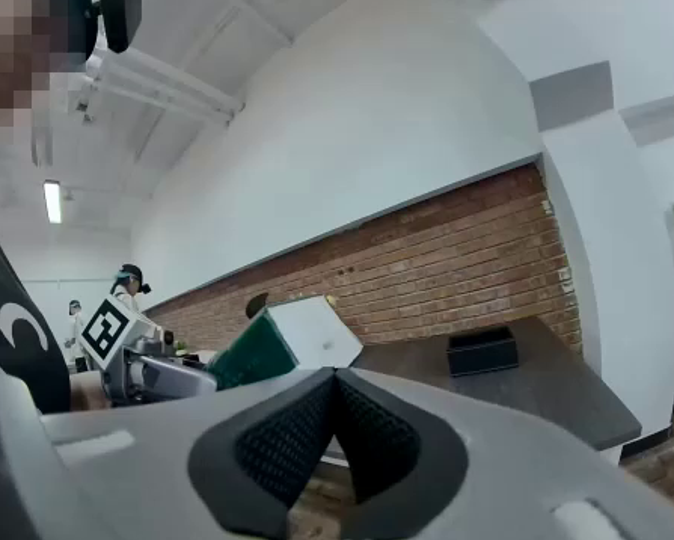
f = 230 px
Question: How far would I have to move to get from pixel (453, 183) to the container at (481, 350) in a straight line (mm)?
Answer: It comes to 675 mm.

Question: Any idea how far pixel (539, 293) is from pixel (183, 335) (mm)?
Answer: That's roughly 3479 mm.

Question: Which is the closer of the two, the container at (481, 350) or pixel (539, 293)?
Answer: The container at (481, 350) sits closer.

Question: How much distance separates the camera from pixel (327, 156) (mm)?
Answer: Looks like 1180 mm.

